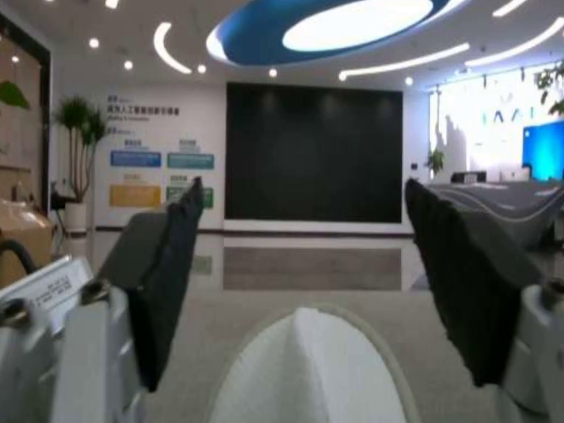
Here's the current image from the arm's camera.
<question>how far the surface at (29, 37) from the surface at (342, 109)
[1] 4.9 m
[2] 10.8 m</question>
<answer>[1]</answer>
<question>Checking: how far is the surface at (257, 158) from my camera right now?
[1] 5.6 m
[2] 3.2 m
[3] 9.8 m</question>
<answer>[1]</answer>
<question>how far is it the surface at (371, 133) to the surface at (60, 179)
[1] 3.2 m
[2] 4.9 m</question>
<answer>[2]</answer>
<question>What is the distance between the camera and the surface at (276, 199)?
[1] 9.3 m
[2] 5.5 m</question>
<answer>[2]</answer>
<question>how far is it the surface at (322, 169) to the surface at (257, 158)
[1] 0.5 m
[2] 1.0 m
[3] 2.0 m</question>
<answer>[2]</answer>
